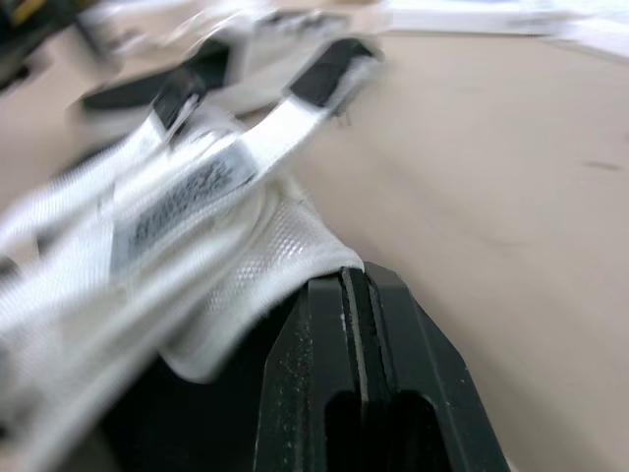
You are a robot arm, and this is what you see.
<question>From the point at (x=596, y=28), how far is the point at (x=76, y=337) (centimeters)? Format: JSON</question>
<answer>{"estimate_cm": 50.5}</answer>
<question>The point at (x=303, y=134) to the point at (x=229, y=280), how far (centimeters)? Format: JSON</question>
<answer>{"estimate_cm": 3.4}</answer>
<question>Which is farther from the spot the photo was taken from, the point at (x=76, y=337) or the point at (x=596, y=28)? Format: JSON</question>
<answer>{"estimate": "point at (x=596, y=28)"}</answer>
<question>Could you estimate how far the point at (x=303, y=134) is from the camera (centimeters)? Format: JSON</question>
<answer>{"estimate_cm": 7.8}</answer>
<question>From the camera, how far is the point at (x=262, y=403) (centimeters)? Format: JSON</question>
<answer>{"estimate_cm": 5.7}</answer>
